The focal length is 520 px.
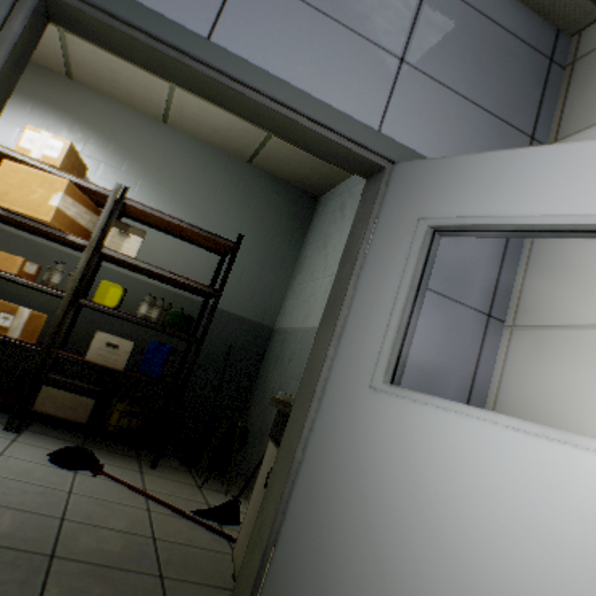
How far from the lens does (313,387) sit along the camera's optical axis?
6.98 ft

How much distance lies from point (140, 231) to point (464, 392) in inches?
142

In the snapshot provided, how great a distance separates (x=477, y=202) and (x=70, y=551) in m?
2.41

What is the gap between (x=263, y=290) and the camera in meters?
5.94

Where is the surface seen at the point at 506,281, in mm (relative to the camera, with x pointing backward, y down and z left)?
(-2450, -88, -1022)

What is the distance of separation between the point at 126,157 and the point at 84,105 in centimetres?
66

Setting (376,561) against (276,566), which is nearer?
(376,561)

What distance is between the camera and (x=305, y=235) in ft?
20.2

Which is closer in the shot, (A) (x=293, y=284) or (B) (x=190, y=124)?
(B) (x=190, y=124)

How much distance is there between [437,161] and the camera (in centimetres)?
200

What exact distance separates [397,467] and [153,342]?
149 inches

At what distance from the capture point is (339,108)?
2.21 metres

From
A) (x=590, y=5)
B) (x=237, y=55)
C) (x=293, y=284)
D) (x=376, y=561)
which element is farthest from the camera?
(x=293, y=284)

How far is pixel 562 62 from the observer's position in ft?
8.76

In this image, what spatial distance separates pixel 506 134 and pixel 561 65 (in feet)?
1.98

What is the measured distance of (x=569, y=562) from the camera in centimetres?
127

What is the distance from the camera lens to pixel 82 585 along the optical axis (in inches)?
89.3

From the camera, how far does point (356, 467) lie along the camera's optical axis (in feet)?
5.84

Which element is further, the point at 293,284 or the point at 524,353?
the point at 293,284

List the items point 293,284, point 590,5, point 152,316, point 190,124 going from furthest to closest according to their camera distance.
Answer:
point 293,284 → point 190,124 → point 152,316 → point 590,5

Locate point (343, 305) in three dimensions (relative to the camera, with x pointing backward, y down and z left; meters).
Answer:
(-2.15, 0.02, -0.20)

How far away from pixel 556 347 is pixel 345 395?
36.3 inches

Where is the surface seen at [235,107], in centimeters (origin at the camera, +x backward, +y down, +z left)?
(-219, -83, 26)
